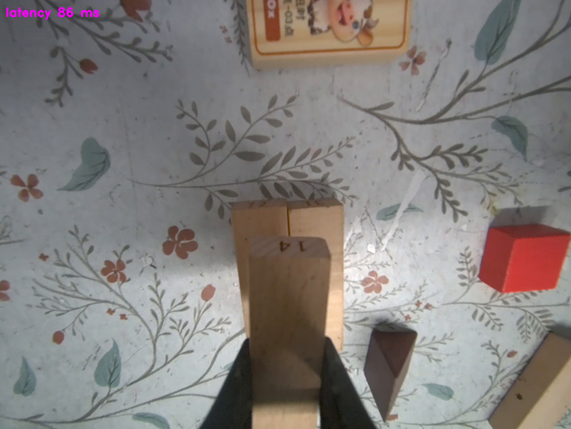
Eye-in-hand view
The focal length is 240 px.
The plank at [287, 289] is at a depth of 72 millimeters.
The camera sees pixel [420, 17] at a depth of 101 millimeters.
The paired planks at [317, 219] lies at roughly 106 millimeters from the camera.
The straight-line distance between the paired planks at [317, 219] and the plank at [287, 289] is 41 millimeters.
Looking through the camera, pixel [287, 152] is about 111 millimeters away.
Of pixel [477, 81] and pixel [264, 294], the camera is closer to pixel [264, 294].
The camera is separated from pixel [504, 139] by 118 millimeters.
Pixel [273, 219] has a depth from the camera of 105 millimeters.
